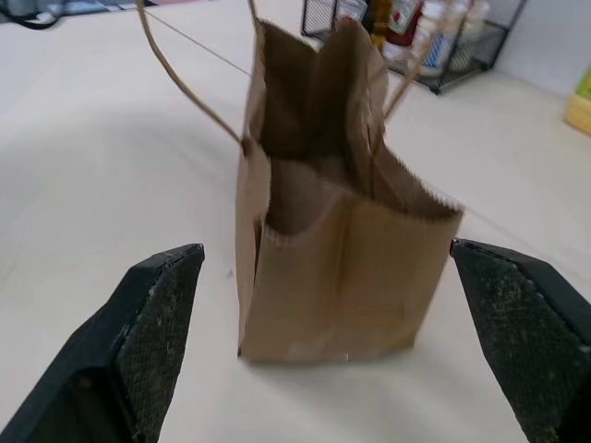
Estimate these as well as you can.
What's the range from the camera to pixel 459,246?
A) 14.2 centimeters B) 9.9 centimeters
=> B
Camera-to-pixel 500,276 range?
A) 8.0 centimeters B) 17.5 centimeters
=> A
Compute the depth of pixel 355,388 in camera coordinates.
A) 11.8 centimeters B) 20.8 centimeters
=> B
